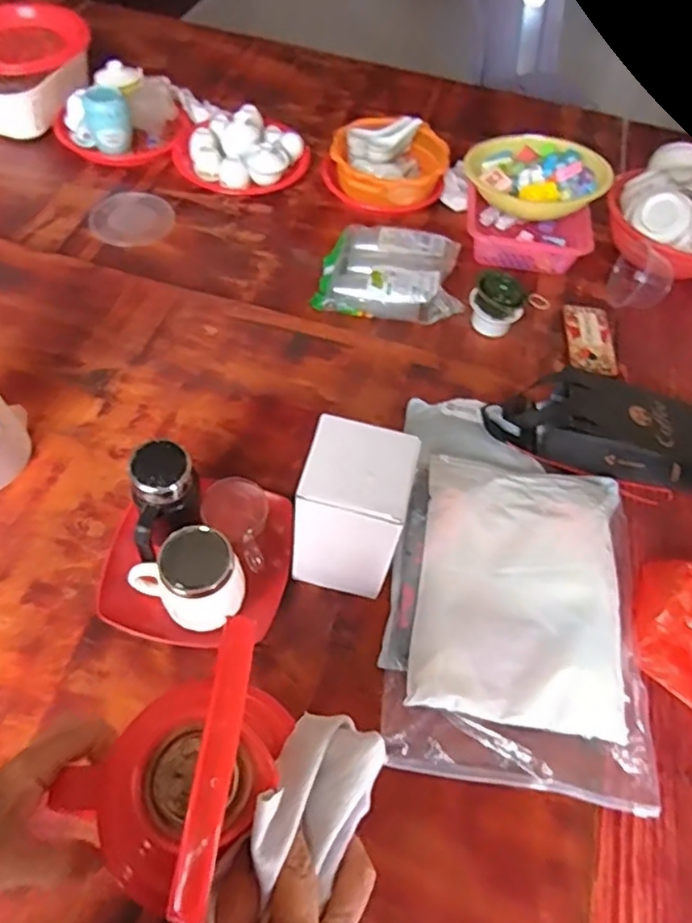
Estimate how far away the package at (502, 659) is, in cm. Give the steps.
Edges: (522, 474), (525, 789)
Physical size ≈ 36.9 cm
Size in the image = √((525 − 522)² + (789 − 474)²) = 315 px
Focal length ≈ 630 px
Distance from the camera = focal length × physical size / size in the image = 630 × 36.9 / 315 = 73.8 cm
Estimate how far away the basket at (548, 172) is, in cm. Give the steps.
Edges: (465, 174), (614, 174)
Physical size ≈ 26.7 cm
Size in the image = 614 − 465 = 149 px
Distance from the camera = focal length × physical size / size in the image = 630 × 26.7 / 149 = 112.9 cm
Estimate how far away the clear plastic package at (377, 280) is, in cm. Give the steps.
Edges: (314, 293), (463, 310)
Physical size ≈ 25.2 cm
Size in the image = √((463 − 314)² + (310 − 293)²) = 150 px
Distance from the camera = focal length × physical size / size in the image = 630 × 25.2 / 150 = 105.8 cm
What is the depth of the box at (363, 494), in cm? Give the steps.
Edges: (370, 425), (330, 590)
Physical size ≈ 19.0 cm
Size in the image = √((370 − 330)² + (590 − 425)²) = 170 px
Distance from the camera = focal length × physical size / size in the image = 630 × 19.0 / 170 = 70.4 cm
